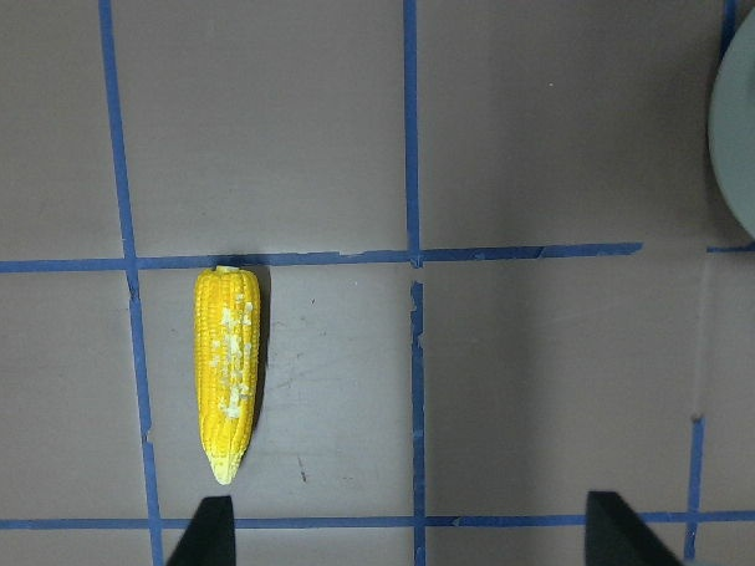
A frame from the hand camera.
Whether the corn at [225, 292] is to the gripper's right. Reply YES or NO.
NO.
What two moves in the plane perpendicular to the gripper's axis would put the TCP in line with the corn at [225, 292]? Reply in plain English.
In the tool frame, pointing the fingers straight at the corn at [225, 292] calls for a shift of 11.9 centimetres to the left and 3.1 centimetres up.
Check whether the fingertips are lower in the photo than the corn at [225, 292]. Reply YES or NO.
YES.
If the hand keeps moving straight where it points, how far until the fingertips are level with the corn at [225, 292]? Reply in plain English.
Measured along the approach axis, the fingertips are short of the corn at [225, 292] by 29.3 centimetres.
